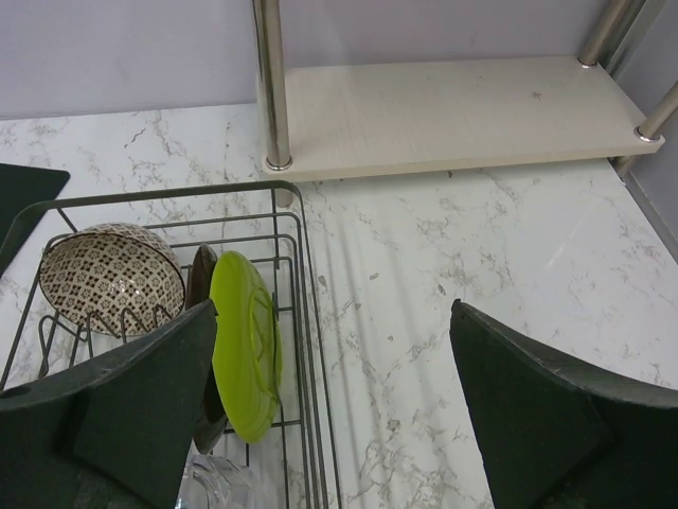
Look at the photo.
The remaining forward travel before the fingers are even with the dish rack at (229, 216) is 28 cm.
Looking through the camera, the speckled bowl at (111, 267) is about 36 cm away.
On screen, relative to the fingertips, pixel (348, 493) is lower.
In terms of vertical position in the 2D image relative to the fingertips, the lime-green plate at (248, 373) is further down.
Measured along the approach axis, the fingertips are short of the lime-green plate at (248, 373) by 4 cm.
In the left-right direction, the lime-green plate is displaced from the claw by 6 cm to the left.
